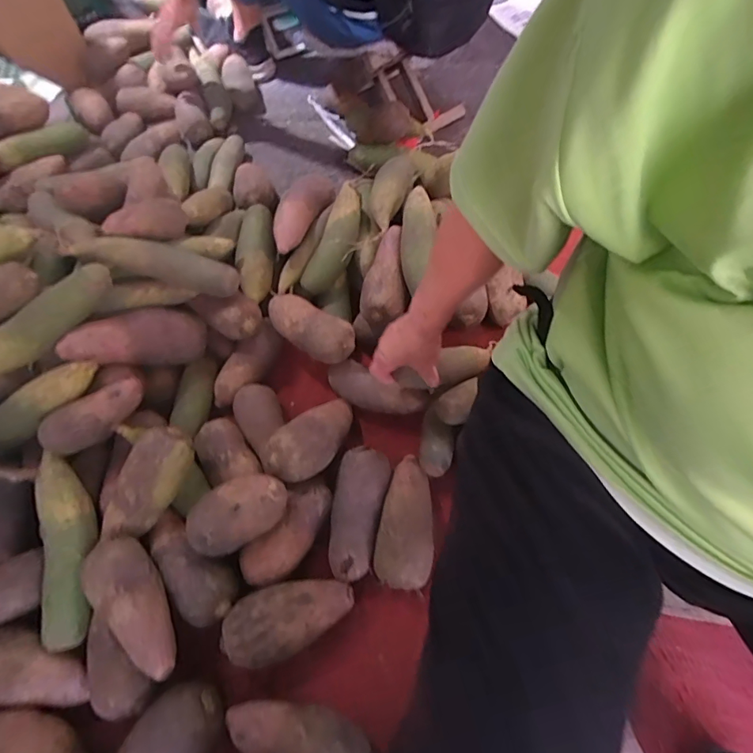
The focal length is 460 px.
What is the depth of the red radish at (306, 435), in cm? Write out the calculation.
Opposite edges: (265, 470), (352, 412)
Real span ≈ 14.6 cm
Span in pixels = sqrt((352 - 265)^2 + (470 - 412)^2) = 105 px
Distance = focal length * real span / span in pixels = 460 * 14.6 / 105 = 64.0 cm
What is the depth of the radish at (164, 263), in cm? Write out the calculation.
Opposite edges: (75, 244), (237, 292)
Real span ≈ 24.9 cm
Span in pixels = sqrt((237 - 75)^2 + (292 - 244)^2) = 169 px
Distance = focal length * real span / span in pixels = 460 * 24.9 / 169 = 67.8 cm
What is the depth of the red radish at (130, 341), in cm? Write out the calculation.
Opposite edges: (56, 344), (206, 344)
Real span ≈ 21.7 cm
Span in pixels = 206 - 56 = 150 px
Distance = focal length * real span / span in pixels = 460 * 21.7 / 150 = 66.5 cm
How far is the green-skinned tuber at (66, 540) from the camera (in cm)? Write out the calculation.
Opposite edges: (60, 456), (68, 650)
Real span ≈ 24.0 cm
Span in pixels = sqrt((68 - 60)^2 + (650 - 456)^2) = 194 px
Distance = focal length * real span / span in pixels = 460 * 24.0 / 194 = 56.9 cm
